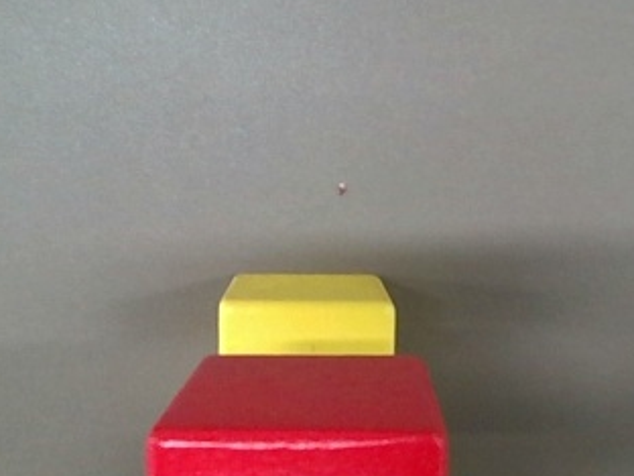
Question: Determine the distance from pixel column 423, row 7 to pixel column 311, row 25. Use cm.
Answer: 3.7 cm

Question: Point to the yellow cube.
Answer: column 305, row 316

